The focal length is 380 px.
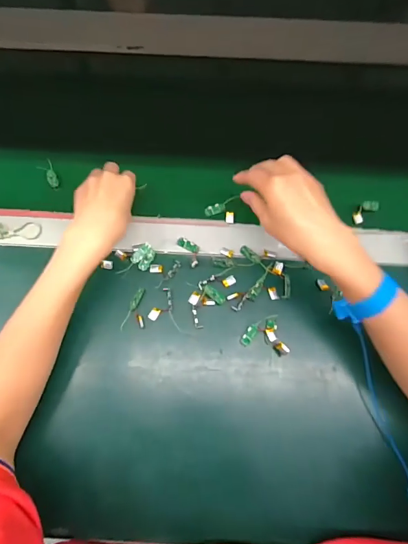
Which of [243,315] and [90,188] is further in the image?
[243,315]

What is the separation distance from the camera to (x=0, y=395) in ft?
1.148

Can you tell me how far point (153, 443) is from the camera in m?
0.410

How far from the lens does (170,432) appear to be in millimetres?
415

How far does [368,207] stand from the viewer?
0.503m

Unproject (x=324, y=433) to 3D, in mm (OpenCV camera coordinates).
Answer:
(129, 173, 429)

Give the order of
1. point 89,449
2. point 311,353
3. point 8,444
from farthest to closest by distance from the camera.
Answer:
point 311,353 > point 89,449 > point 8,444

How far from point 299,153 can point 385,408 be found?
561 millimetres

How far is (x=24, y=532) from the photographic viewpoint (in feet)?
0.934

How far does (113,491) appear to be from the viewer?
0.392 metres

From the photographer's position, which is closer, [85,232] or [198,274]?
[85,232]

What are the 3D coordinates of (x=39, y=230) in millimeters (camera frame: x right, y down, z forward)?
(-212, -54, 471)

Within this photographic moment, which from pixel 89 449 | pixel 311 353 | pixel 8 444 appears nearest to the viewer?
pixel 8 444

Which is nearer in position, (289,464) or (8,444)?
(8,444)

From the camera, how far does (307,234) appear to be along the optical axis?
363 millimetres

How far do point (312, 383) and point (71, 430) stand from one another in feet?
0.877

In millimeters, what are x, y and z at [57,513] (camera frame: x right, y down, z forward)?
(-145, 234, 381)

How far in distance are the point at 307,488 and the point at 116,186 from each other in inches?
14.95

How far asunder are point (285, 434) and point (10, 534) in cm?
27.3

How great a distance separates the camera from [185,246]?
472mm

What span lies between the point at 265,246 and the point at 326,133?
429 millimetres

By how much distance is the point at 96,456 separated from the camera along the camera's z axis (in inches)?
15.78

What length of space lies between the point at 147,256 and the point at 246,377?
0.183 meters
